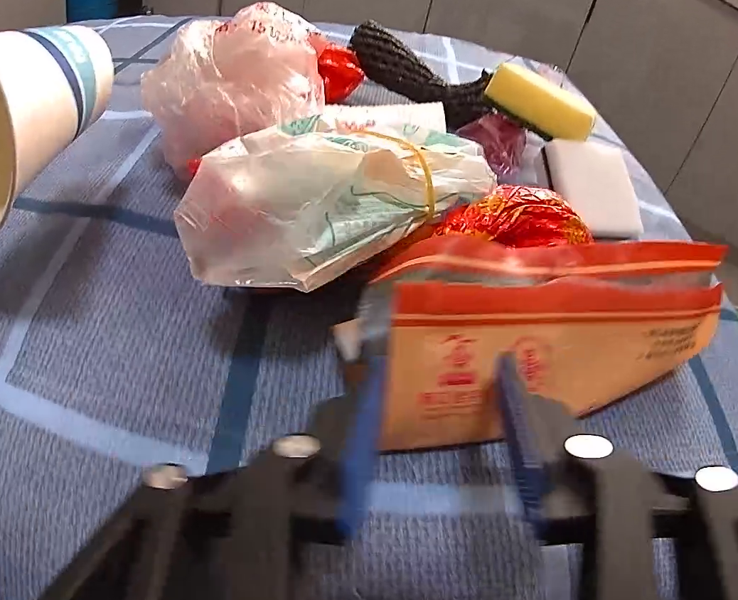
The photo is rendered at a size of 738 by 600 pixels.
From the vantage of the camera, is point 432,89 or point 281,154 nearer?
point 281,154

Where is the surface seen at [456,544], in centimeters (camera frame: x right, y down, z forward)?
(2.4, 7.5, 11.7)

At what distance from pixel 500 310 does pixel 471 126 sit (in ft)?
0.535

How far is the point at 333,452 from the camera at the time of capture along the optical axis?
0.080m

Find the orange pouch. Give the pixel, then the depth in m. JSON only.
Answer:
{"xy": [551, 338], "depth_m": 0.125}

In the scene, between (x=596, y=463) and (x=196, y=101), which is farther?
(x=196, y=101)

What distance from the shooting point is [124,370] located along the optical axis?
0.142 m

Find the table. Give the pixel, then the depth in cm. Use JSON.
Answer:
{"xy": [82, 359], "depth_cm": 14.0}

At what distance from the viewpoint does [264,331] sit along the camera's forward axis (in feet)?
0.540

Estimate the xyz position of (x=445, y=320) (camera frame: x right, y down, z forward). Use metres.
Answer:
(0.020, 0.006, 0.116)

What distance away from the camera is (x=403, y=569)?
11.1cm

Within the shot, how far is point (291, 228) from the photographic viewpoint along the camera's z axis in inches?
4.66

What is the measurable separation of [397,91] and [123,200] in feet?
0.654

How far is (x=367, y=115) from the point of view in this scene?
248 mm

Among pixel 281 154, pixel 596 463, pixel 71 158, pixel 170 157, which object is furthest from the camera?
pixel 71 158

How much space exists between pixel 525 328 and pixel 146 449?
0.414 feet

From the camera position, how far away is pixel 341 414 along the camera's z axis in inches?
3.59

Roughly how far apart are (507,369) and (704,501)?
64 mm

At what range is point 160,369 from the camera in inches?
5.74
